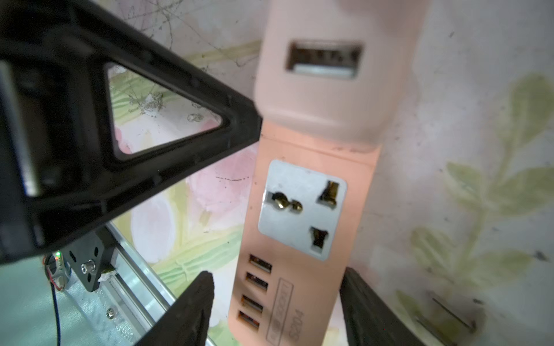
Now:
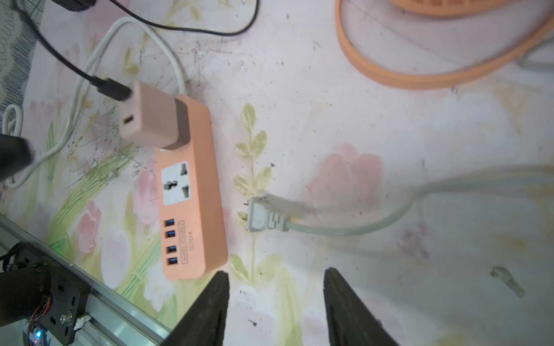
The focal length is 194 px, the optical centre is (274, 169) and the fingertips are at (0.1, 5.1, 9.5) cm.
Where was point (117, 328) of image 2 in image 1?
[149, 305]
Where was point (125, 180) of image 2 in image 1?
[175, 121]
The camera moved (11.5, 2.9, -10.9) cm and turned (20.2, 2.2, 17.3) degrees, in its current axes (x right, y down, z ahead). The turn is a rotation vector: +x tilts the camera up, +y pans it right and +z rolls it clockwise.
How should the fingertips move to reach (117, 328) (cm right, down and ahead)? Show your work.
In image 1: (149, 305)
Lens distortion: small
Without the rotation = (149, 305) rotated by (-20.2, -2.2, -17.3) degrees = (157, 516)
Shift in y = 516 - 328 = 188 px
Pixels from centre = 516 - 169 = 347 px
Depth = (focal length * move down - pixels from centre * move ahead) / shift = (194 * 2.9 - 347 * (-10.9)) / 188 = (562.6 - (-3782.3)) / 188 = 4344.9 / 188 = 23.1 cm
Right of the camera: about -18.7 cm
Down from the camera: about 17.8 cm
Offset = (right, down, depth) - fingertips = (-18.7, 17.8, 23.1) - (0.1, 5.1, 9.5) = (-18.8, 12.7, 13.6) cm
Is that point where the fingertips would close? no
